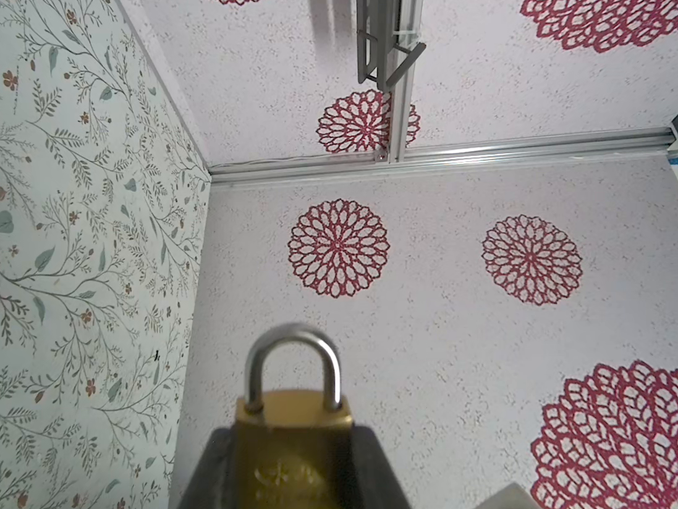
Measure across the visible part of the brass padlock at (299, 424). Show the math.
True size ≈ 2.3 cm
Edges: (235, 424), (351, 424)
Size in pixels = 351 − 235 = 116 px
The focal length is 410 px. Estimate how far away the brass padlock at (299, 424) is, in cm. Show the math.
Depth = focal length × true size ÷ size in pixels = 410 × 2.3 ÷ 116 = 8.1 cm
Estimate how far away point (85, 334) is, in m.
0.472
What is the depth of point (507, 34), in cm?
64.0
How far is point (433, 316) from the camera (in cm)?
75.1
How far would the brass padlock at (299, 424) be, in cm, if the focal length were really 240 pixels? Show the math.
Depth = focal length × true size ÷ size in pixels = 240 × 2.3 ÷ 116 = 4.8 cm
